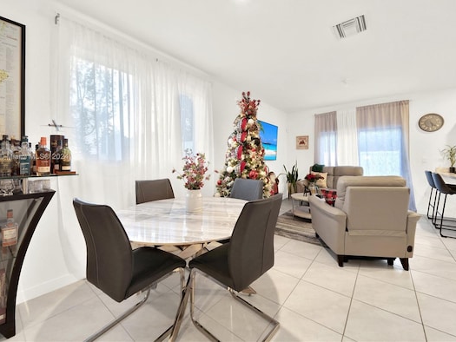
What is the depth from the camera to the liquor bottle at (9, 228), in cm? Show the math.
Edges: (9, 209), (9, 247)
Actual span across the view ≈ 25.3 cm
Span in the image = 247 - 209 = 38 px
Focal length ≈ 200 px
Distance = focal length · actual span / span in the image = 200 · 25.3 / 38 = 133.2 cm
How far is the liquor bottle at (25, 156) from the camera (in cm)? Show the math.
Edges: (25, 136), (25, 176)
Actual span across the view ≈ 26.9 cm
Span in the image = 176 - 136 = 40 px
Distance = focal length · actual span / span in the image = 200 · 26.9 / 40 = 134.5 cm
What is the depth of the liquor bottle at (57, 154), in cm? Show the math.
Edges: (58, 136), (55, 173)
Actual span across the view ≈ 28.7 cm
Span in the image = √((58 - 55)² + (173 - 136)²) = 37 px
Distance = focal length · actual span / span in the image = 200 · 28.7 / 37 = 155.1 cm
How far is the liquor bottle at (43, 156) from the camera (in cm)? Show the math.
Edges: (43, 136), (42, 175)
Actual span across the view ≈ 27.5 cm
Span in the image = √((43 - 42)² + (175 - 136)²) = 39 px
Distance = focal length · actual span / span in the image = 200 · 27.5 / 39 = 141.0 cm
